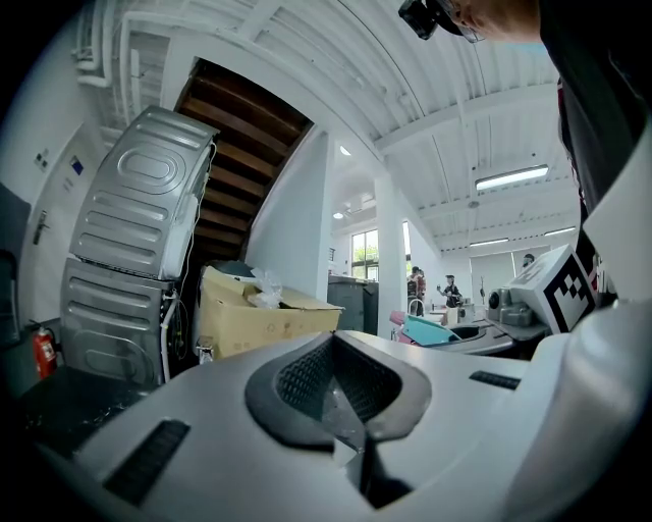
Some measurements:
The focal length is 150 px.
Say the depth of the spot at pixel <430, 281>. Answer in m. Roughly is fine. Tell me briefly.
Maybe 5.2 metres.
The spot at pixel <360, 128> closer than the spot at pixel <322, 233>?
no
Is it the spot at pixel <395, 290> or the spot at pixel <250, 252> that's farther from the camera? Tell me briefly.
Looks like the spot at pixel <250, 252>.
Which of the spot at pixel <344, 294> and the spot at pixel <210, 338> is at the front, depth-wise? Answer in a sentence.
The spot at pixel <210, 338> is nearer the lens.
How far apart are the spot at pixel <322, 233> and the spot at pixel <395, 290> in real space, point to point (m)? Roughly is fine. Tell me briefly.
Approximately 0.9 metres.
